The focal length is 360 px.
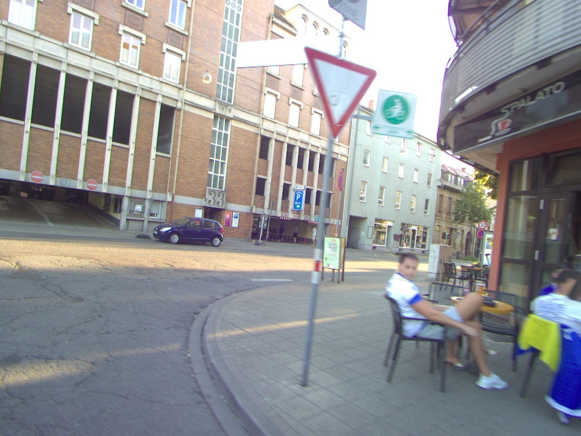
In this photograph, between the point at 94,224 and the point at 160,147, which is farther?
the point at 160,147

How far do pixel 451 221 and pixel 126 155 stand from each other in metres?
43.1

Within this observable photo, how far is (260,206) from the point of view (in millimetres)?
28182

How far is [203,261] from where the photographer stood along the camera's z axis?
1195cm

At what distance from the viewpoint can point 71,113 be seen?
1084 inches

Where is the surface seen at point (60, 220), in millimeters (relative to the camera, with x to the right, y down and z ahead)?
(-13998, 118, 21234)

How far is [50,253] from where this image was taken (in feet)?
31.1

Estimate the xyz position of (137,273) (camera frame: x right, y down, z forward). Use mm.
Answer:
(-3608, 1254, 8277)

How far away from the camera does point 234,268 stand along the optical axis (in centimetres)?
1134

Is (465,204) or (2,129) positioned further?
(465,204)

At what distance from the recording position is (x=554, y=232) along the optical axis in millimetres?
6730

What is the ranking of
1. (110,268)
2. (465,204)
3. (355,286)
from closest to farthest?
(110,268) → (355,286) → (465,204)

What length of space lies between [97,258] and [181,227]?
386 inches

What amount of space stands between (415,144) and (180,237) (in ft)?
56.9

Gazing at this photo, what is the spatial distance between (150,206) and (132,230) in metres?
2.94

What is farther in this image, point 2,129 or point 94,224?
point 94,224

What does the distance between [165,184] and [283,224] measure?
46.4 feet

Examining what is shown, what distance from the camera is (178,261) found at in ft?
37.0

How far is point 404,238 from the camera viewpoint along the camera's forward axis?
4238cm

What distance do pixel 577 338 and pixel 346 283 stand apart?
7439mm

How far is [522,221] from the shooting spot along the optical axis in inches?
312

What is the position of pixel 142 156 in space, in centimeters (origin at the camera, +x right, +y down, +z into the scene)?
(-913, -362, 2180)

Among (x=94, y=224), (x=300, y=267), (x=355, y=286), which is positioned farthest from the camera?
(x=94, y=224)
